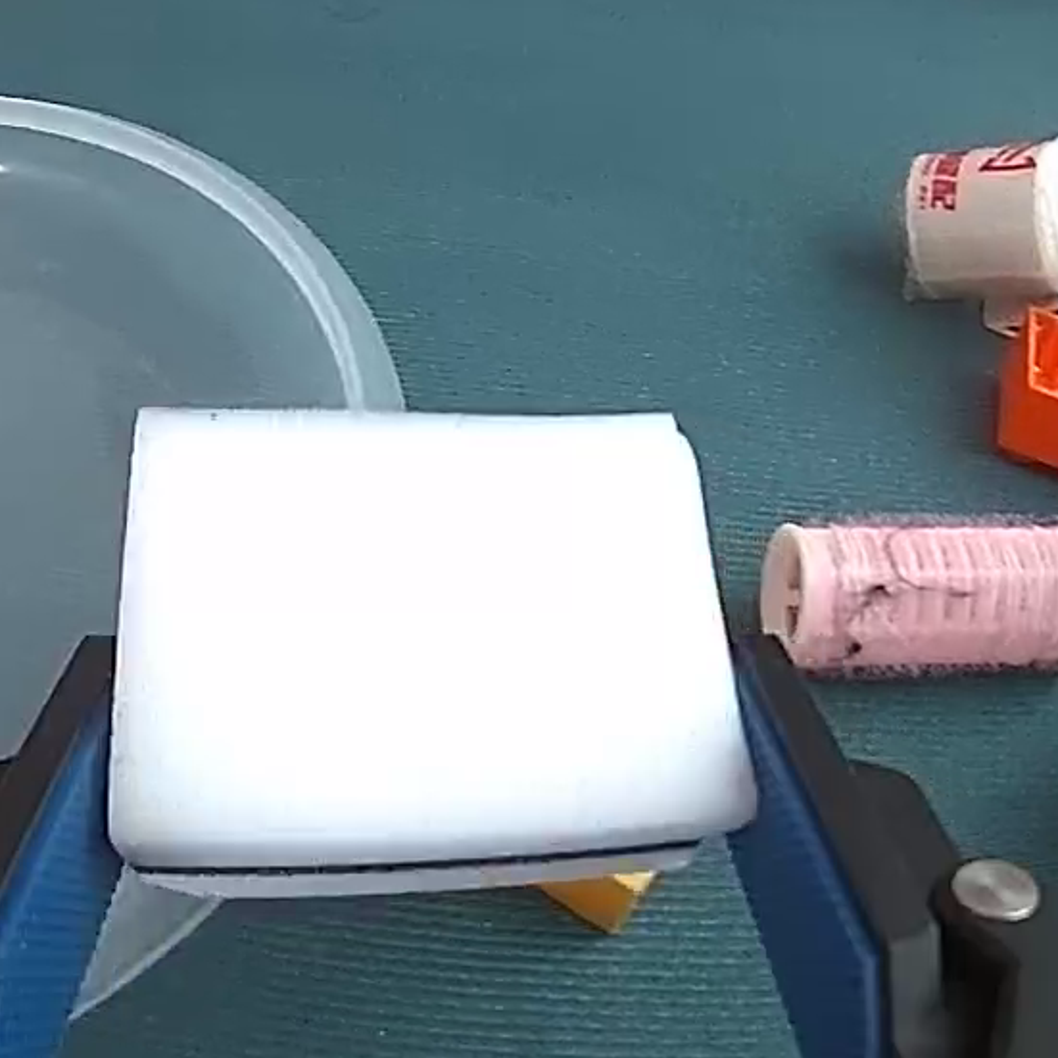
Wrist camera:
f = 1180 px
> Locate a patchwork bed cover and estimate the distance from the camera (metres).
I don't see any patchwork bed cover in this image.
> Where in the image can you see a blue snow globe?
This photo doesn't show any blue snow globe.
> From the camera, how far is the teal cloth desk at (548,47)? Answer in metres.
about 0.369 m
